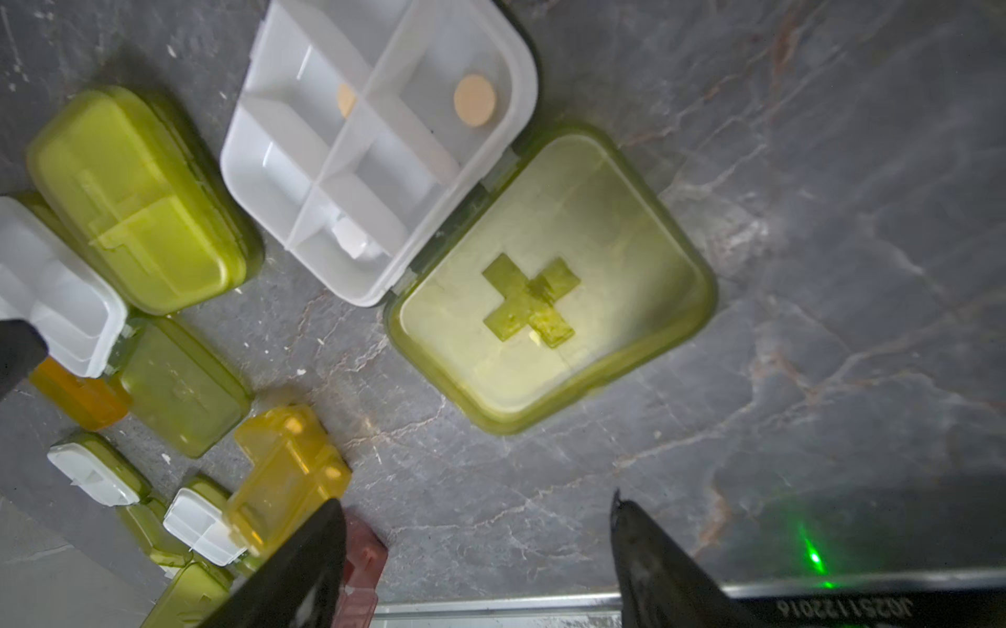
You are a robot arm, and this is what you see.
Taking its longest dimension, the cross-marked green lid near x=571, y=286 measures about 4.2 in.
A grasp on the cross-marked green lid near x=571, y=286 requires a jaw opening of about 2.9 in.
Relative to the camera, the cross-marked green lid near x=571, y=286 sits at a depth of 4.7 in.
